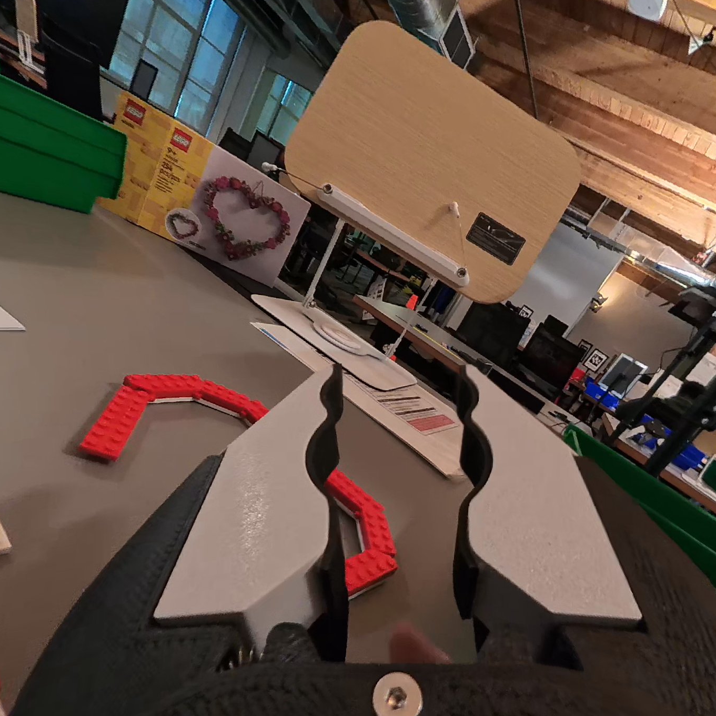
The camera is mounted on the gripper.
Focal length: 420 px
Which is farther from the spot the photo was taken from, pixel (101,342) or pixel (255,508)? Pixel (101,342).
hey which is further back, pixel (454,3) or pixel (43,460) Pixel (454,3).
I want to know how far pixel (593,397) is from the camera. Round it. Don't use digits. Three hundred sixty-two centimetres.
